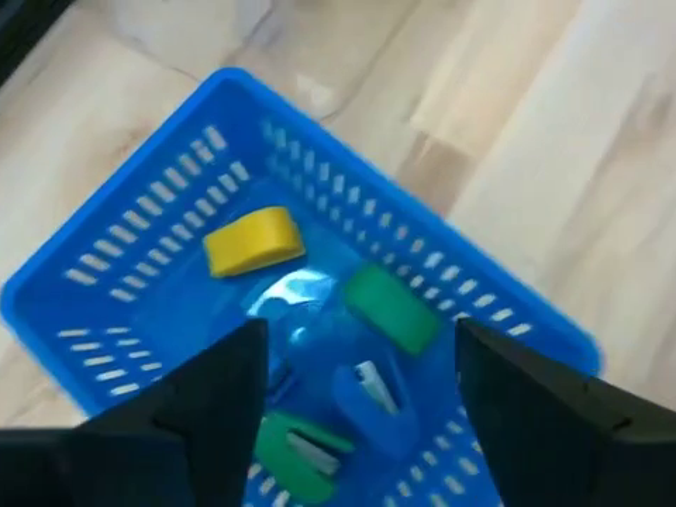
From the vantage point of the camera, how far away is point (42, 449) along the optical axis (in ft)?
0.111

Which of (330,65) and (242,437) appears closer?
(242,437)

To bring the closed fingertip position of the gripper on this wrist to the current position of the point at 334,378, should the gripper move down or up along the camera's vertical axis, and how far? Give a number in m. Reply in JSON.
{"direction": "down", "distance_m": 0.028}

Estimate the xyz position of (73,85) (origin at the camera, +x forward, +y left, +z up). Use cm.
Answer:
(22.8, 13.5, 8.6)

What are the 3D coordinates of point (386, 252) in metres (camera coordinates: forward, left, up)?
(0.173, -0.018, 0.000)

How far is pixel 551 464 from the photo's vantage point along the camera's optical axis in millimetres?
70

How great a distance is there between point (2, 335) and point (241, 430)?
0.579 feet

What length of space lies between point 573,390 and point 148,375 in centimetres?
15.2

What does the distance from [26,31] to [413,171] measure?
0.211 meters

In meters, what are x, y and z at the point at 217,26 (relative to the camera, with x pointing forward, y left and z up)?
(0.232, 0.062, 0.116)

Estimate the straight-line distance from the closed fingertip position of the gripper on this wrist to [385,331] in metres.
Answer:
0.056

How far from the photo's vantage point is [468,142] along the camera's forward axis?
20.7cm

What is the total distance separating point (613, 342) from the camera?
18.3cm

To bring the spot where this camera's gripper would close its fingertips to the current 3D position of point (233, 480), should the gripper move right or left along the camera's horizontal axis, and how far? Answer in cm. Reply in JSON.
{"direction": "left", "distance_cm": 2.4}

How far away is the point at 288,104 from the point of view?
14.9cm

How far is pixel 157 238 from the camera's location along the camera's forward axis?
0.576 ft

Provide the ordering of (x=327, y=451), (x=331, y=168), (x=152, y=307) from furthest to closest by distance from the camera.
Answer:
(x=152, y=307)
(x=327, y=451)
(x=331, y=168)

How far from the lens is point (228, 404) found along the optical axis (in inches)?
2.88

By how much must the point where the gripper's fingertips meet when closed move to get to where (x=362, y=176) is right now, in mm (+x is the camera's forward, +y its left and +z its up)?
(31, -1, 44)

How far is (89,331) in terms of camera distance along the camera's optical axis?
0.162 m

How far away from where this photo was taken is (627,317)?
0.607ft

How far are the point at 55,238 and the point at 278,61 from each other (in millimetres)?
136

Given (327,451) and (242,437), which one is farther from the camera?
(327,451)

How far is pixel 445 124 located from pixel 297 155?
0.269 ft

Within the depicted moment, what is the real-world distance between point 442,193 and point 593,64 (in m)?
0.094

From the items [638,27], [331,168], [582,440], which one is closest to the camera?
[582,440]
